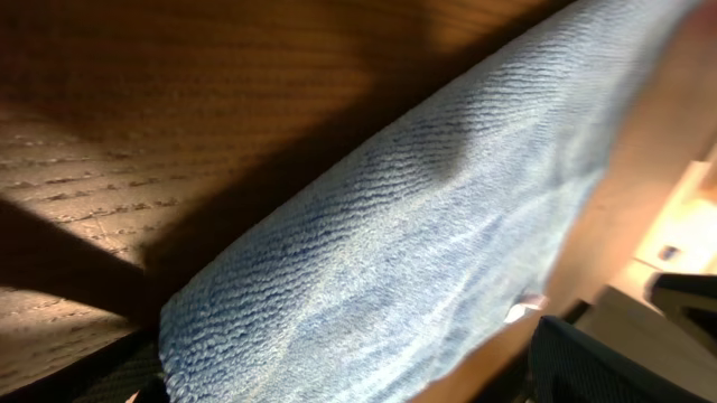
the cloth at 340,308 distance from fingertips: 30 mm
